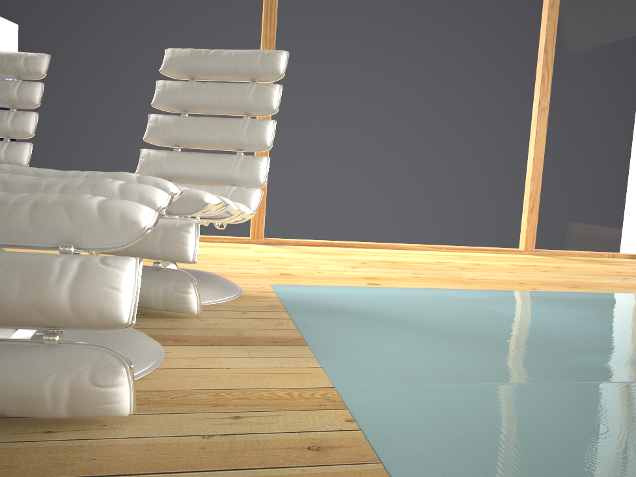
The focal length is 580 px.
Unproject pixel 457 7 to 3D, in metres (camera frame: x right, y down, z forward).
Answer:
(0.90, -1.49, 3.68)

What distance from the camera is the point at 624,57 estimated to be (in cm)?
398

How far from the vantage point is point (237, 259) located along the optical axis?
295 centimetres

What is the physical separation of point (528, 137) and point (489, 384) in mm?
2923

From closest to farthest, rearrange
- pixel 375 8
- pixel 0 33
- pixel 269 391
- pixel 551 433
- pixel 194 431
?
pixel 194 431
pixel 551 433
pixel 269 391
pixel 0 33
pixel 375 8

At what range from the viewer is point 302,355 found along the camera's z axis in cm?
149

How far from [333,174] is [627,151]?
7.03 ft

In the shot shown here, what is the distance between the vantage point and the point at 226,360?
1.41 m

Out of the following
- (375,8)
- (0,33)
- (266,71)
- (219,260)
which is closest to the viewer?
(266,71)

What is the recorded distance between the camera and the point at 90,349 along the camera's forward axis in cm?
100

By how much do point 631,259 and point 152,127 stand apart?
3.46 meters

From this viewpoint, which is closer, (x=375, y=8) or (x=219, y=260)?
(x=219, y=260)

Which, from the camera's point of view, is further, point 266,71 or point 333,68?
point 333,68

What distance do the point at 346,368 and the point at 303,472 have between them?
51 centimetres

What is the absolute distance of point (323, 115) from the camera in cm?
359

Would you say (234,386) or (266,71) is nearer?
(234,386)

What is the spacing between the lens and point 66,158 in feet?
10.9

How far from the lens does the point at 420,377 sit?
1.38 metres

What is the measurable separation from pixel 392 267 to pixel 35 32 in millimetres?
2368

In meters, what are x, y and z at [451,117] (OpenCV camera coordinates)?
(0.88, -0.79, 3.77)

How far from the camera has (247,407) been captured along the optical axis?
1148 millimetres

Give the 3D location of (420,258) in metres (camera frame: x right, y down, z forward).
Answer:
(0.62, 0.12, 3.46)

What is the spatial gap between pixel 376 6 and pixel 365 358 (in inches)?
108
